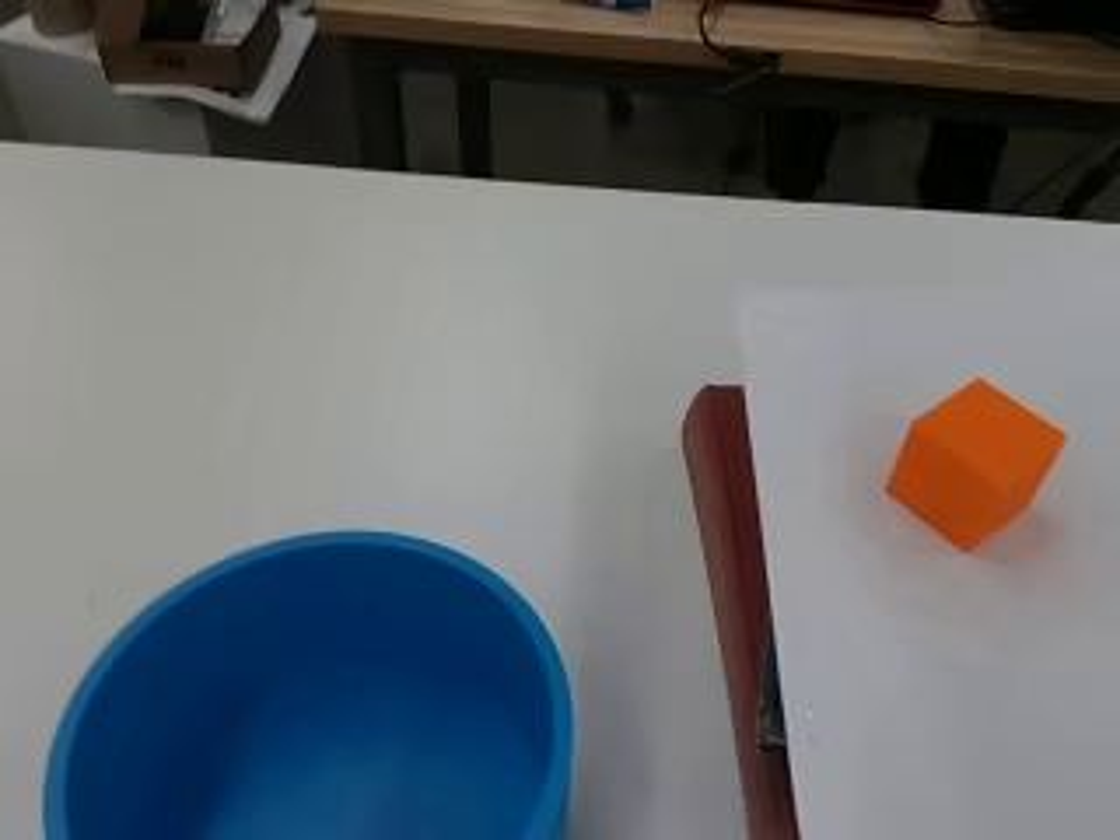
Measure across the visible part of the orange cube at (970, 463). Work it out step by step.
Actual size: about 5.6 cm
Opposite edges: (929, 526), (1013, 401)
Size in the image = sqrt((1013 - 929)^2 + (526 - 401)^2) = 151 px
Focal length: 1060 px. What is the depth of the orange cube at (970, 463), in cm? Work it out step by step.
Distance from the camera = focal length * actual size / size in the image = 1060 * 5.6 / 151 = 39.3 cm
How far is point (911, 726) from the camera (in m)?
0.357
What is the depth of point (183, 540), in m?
0.531
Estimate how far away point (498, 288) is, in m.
0.675
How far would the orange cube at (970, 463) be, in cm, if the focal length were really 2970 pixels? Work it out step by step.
Distance from the camera = focal length * actual size / size in the image = 2970 * 5.6 / 151 = 110.1 cm
